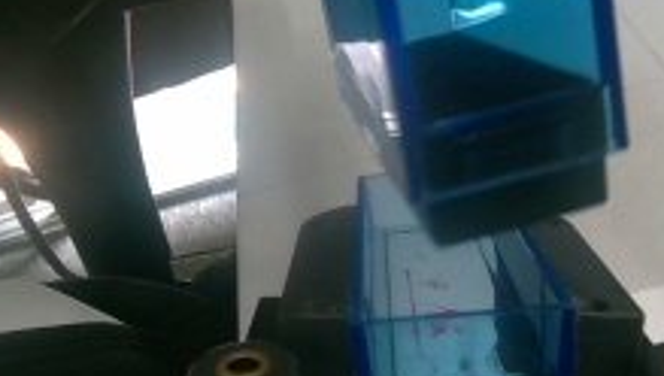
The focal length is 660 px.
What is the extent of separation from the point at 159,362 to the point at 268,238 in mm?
67

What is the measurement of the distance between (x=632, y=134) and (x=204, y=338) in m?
0.200

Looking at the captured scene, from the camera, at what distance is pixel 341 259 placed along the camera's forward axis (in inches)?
3.63

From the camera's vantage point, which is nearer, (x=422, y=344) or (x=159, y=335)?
(x=422, y=344)

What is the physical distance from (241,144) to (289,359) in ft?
0.848

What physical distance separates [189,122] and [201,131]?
0.050 m

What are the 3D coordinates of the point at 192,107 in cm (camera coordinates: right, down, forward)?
(-30.3, -17.4, 147.4)

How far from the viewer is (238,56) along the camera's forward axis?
37.9 centimetres

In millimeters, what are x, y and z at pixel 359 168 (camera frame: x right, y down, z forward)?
(12, -8, 290)

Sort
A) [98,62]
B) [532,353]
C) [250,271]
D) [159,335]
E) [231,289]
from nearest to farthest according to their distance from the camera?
[532,353] → [250,271] → [159,335] → [231,289] → [98,62]

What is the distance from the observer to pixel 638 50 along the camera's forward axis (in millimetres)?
296

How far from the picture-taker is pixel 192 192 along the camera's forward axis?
4.333 ft

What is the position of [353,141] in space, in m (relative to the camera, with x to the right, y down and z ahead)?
(0.010, -0.021, 0.303)

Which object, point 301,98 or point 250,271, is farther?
point 301,98

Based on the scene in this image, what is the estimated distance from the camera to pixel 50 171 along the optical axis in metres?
0.416

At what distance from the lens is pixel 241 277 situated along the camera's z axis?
26.4cm

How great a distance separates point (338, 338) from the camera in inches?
2.98

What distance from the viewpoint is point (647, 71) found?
0.285m

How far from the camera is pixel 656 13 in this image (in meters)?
0.311

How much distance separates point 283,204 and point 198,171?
3.581 ft

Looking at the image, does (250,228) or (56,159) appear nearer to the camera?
(250,228)

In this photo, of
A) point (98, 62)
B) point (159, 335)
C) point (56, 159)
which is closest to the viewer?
point (159, 335)
